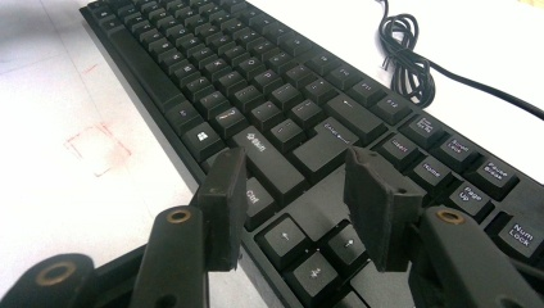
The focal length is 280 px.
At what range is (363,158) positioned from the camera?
0.089m

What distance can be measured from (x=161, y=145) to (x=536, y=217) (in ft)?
0.648

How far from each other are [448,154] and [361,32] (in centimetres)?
15.9

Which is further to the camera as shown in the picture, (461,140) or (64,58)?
(64,58)

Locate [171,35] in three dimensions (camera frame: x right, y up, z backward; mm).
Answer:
(-80, 94, -221)

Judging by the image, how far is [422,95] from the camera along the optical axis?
177 millimetres

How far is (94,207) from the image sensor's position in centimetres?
15.2

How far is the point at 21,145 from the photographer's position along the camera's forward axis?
180 millimetres

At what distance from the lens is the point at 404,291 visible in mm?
106

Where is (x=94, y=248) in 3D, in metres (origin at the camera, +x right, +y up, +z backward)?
(-0.088, -0.047, -0.138)

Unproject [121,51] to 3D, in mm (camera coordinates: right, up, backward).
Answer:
(-116, 78, -213)

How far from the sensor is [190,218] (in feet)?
0.220

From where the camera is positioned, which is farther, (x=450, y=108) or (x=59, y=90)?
(x=59, y=90)

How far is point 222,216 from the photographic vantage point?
73 mm

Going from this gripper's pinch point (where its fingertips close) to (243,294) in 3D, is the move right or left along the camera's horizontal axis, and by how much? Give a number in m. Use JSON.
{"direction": "left", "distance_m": 0.021}

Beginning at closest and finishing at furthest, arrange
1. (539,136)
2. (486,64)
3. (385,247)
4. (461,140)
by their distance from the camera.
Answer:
(385,247)
(461,140)
(539,136)
(486,64)

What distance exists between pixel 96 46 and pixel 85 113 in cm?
9.0

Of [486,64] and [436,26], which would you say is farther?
[436,26]

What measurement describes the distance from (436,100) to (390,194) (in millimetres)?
160

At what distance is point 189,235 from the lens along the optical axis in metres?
0.062

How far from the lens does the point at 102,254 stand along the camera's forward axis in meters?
0.136

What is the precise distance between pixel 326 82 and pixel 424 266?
13.1 cm

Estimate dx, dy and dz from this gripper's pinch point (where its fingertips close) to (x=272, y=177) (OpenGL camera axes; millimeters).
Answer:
(-8, -5, -24)

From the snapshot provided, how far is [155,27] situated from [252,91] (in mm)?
126

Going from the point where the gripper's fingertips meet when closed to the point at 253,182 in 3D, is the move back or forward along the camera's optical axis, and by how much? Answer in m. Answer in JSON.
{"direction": "forward", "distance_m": 0.023}

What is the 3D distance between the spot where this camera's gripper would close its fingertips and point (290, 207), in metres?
0.026

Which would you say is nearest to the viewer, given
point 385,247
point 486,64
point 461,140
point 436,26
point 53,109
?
point 385,247
